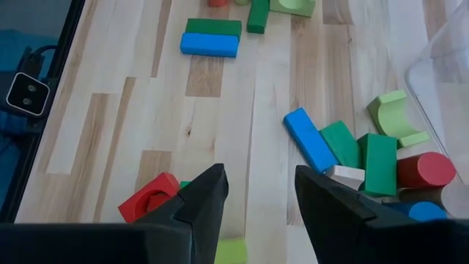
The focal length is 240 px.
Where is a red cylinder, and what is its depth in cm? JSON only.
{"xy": [426, 169], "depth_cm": 20.3}
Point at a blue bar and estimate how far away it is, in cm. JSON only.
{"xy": [199, 44], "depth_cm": 31.3}
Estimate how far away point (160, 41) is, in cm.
33.7
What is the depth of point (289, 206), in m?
0.26
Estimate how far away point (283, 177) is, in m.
0.27
